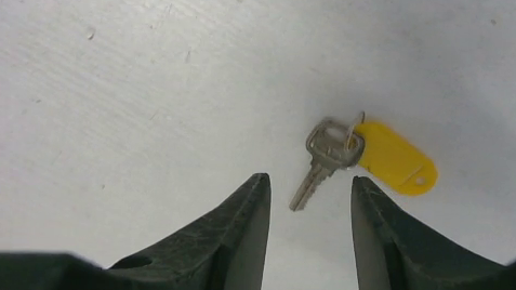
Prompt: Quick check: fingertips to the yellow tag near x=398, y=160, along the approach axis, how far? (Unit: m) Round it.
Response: I'd say 0.03 m.

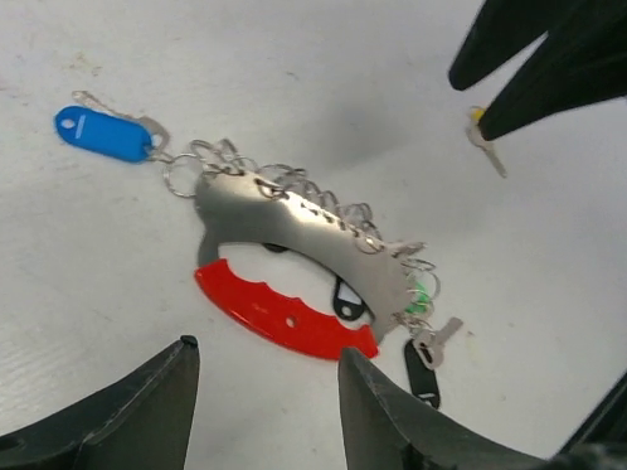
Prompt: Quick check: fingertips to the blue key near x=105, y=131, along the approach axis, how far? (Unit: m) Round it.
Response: I'd say 0.14 m.

